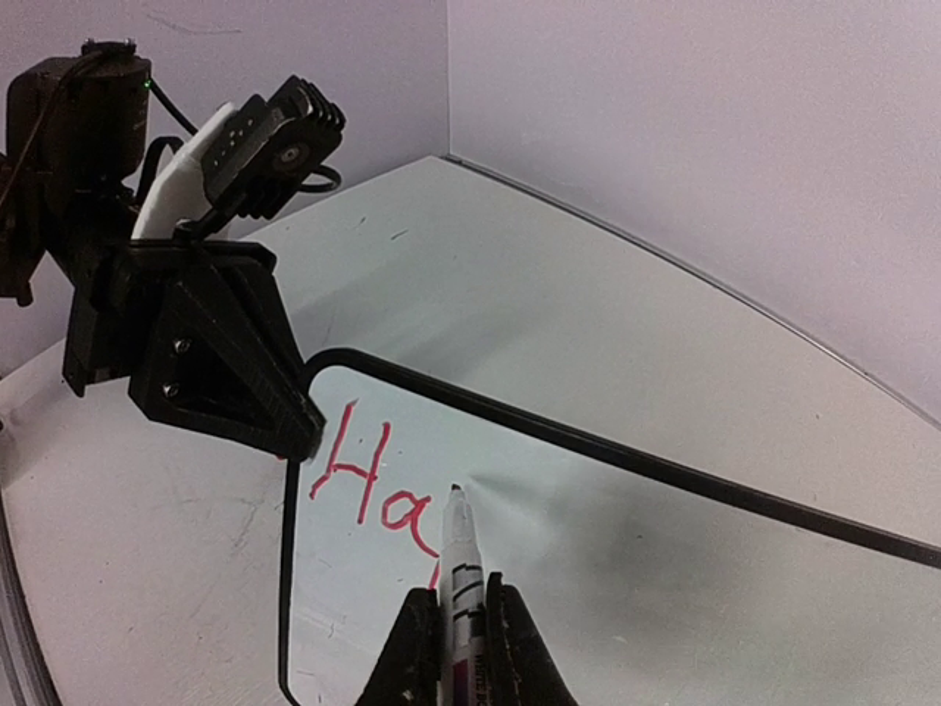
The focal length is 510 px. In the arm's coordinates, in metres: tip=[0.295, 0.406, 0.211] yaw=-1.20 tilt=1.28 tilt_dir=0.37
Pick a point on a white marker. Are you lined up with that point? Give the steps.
White marker: pixel (462, 567)
Going straight down, the gripper lands: below the picture
Offset right in the picture ~ -0.001 m
Offset up in the picture ~ 0.010 m
Picture right, in the arm's axes = (cos(yaw), sin(yaw)) = (cos(-1.20), sin(-1.20)) = (0.362, -0.932)
Picture up, in the arm's axes = (-sin(yaw), cos(yaw)) = (0.932, 0.362)
Move = offset right * picture right + offset up * picture up = -0.001 * (0.362, -0.932) + 0.010 * (0.932, 0.362) = (0.009, 0.005) m
New position = tip + move = (0.295, 0.406) + (0.009, 0.005) = (0.304, 0.411) m
Length of the move = sqrt(0.009**2 + 0.005**2) = 0.010 m
Lined up (within 0.02 m)? 0.010 < 0.02, so yes
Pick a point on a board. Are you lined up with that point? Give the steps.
Board: pixel (675, 590)
Going straight down, the gripper lands: below the picture
Offset right in the picture ~ 0.063 m
Offset up in the picture ~ 0.015 m
Picture right, in the arm's axes = (cos(yaw), sin(yaw)) = (cos(-1.20), sin(-1.20)) = (0.362, -0.932)
Picture up, in the arm's axes = (-sin(yaw), cos(yaw)) = (0.932, 0.362)
Move = offset right * picture right + offset up * picture up = 0.063 * (0.362, -0.932) + 0.015 * (0.932, 0.362) = (0.037, -0.053) m
New position = tip + move = (0.295, 0.406) + (0.037, -0.053) = (0.332, 0.353) m
Length of the move = sqrt(0.037**2 + (-0.053)**2) = 0.065 m
Lined up (within 0.02 m)? 0.065 >= 0.02, so no
